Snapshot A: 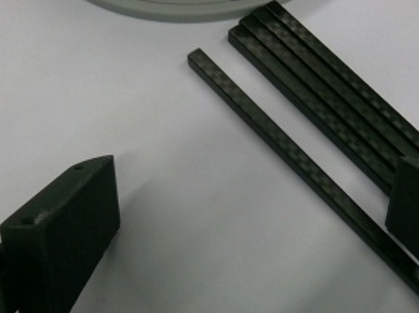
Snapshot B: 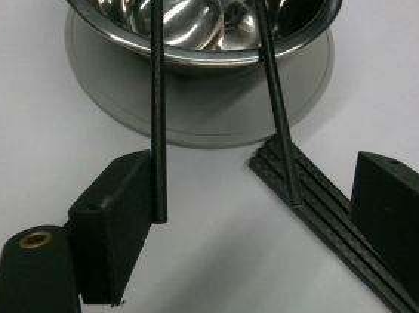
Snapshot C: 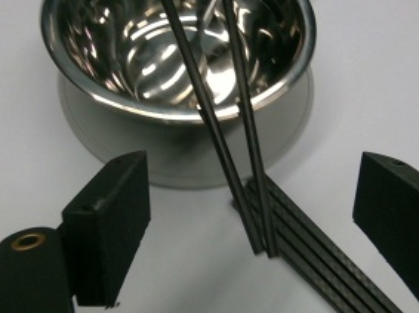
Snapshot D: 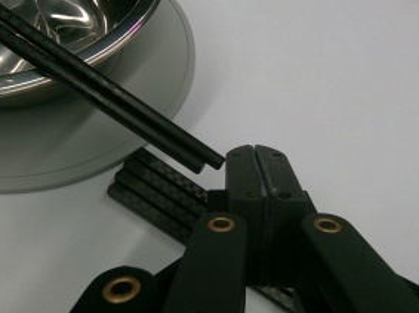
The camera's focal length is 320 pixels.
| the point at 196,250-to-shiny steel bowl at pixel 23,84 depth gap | 4 cm |
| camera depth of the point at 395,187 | 16 cm |
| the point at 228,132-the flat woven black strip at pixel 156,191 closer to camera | the flat woven black strip at pixel 156,191 |
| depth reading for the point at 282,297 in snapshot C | 16 cm |
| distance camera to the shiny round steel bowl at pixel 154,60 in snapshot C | 20 cm |
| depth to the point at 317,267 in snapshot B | 15 cm |
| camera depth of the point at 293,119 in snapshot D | 17 cm |
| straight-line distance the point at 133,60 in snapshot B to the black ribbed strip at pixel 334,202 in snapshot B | 13 cm |
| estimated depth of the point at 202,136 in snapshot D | 16 cm |
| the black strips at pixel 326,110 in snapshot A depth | 11 cm |
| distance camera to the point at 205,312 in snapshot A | 9 cm |
